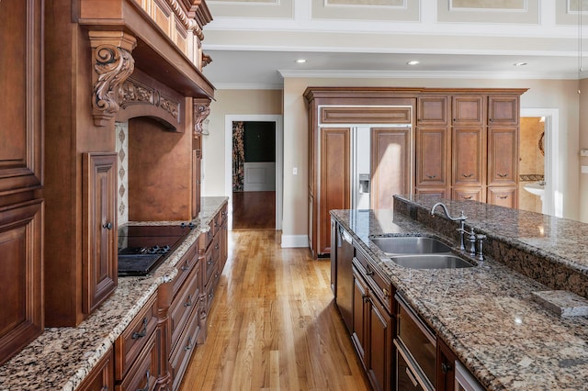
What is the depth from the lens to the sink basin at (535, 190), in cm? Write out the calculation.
Opposite edges: (523, 188), (544, 188)
True size across the line of sight ~ 34.5 cm
Apparent size = 544 - 523 = 21 px
Focal length ~ 390 px
Distance from the camera = focal length * true size / apparent size = 390 * 34.5 / 21 = 640.7 cm
